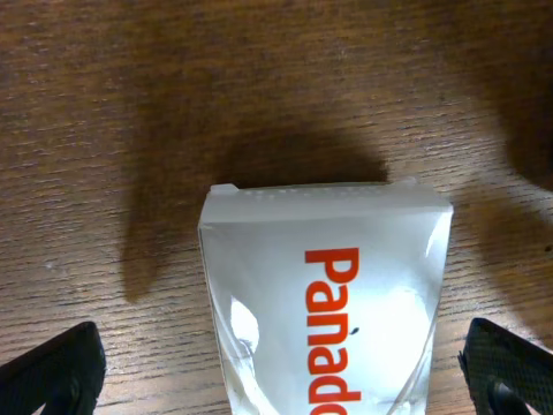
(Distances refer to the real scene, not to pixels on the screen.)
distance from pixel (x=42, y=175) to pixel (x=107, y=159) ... 1.7 cm
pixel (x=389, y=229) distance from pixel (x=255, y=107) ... 4.3 cm
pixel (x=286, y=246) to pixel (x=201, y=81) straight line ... 4.4 cm
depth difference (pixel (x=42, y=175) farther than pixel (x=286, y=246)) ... 2.2 cm
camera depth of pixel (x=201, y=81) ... 8.8 cm
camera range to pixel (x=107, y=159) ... 9.3 cm
